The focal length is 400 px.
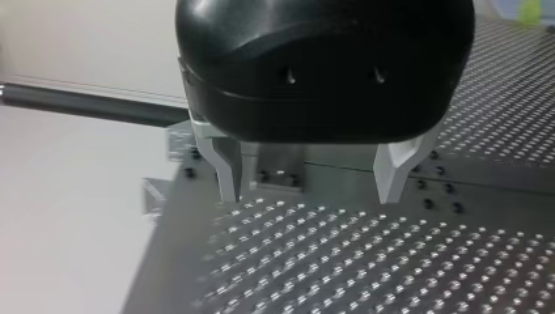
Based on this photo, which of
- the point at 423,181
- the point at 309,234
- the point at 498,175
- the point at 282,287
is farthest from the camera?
the point at 498,175

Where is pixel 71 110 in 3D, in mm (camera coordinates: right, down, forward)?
(-268, -75, 508)

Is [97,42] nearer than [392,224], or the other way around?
[392,224]

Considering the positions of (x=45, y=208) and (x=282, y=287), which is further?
(x=45, y=208)

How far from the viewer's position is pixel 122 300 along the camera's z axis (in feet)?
0.981

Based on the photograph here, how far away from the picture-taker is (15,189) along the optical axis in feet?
1.246

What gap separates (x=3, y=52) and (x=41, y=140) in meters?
0.155

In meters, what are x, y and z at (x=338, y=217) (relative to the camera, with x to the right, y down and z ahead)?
(0.053, 0.045, 0.371)

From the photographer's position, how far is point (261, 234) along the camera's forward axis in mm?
341

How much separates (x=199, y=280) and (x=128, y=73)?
33.4 centimetres

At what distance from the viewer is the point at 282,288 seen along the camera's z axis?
0.998 ft

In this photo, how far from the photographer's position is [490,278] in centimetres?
34.2

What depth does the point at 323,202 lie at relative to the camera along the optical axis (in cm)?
38.6

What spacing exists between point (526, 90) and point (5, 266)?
763 millimetres

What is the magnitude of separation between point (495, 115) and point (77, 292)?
1.889 ft

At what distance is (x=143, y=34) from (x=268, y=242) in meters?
0.317

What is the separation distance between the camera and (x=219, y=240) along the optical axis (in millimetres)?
330

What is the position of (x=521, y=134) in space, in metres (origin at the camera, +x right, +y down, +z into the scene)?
(0.334, -0.049, 0.556)

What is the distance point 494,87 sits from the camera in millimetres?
670

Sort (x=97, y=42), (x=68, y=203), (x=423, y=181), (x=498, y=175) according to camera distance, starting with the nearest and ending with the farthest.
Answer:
(x=68, y=203) < (x=423, y=181) < (x=498, y=175) < (x=97, y=42)

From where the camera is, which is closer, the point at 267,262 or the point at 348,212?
the point at 267,262

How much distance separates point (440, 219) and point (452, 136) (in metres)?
0.172

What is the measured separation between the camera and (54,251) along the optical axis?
32.9 centimetres
